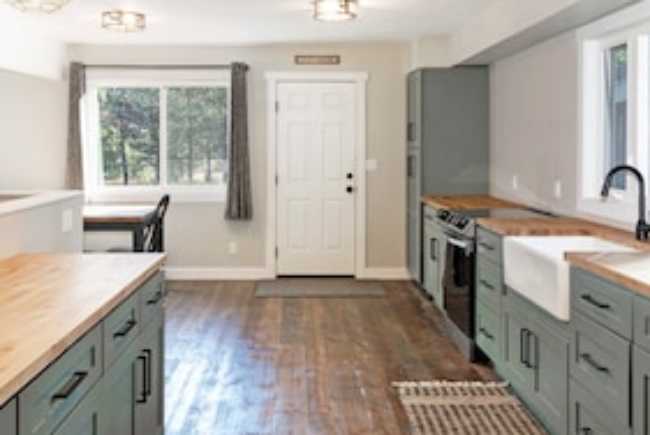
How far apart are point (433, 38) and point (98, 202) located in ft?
12.1

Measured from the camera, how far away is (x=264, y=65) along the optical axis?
6.87 m

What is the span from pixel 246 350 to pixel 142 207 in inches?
104

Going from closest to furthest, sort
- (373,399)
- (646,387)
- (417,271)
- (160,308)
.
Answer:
(646,387), (160,308), (373,399), (417,271)

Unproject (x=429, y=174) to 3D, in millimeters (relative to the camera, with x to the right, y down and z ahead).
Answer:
(927, -399, 6139)

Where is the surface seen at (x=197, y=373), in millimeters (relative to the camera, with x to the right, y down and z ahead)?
(-762, 917, 4126)

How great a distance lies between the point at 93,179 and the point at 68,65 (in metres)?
1.16

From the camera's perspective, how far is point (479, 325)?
432 cm

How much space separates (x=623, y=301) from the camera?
94.7 inches

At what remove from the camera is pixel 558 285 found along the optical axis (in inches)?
116

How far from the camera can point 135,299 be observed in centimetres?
247

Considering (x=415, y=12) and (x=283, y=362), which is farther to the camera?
(x=415, y=12)

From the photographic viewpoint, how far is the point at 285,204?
277 inches

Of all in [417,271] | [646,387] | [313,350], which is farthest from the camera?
[417,271]

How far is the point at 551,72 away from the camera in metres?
4.73

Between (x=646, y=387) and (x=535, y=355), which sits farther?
(x=535, y=355)

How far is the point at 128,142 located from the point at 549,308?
5.07m

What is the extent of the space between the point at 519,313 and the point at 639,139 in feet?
3.88

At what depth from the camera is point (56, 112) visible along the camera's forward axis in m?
6.77

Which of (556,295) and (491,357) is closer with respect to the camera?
(556,295)

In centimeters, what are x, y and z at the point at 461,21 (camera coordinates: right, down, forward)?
(112, -162, 555)

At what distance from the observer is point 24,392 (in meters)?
1.47

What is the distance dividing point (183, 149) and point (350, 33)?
83.0 inches
